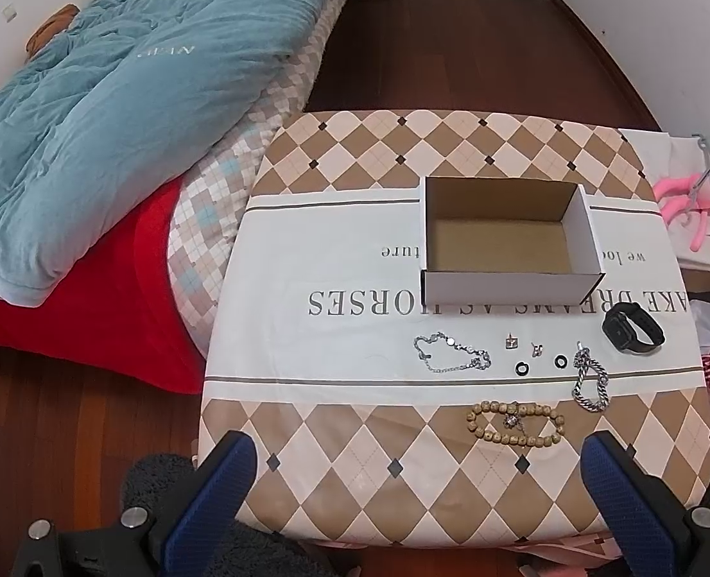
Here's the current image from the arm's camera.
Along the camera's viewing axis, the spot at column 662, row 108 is 94.4 cm out.
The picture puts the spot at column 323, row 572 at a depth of 29.0 cm.
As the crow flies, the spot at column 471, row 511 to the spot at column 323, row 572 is 14.9 cm.
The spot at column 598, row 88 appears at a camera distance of 123.5 cm.
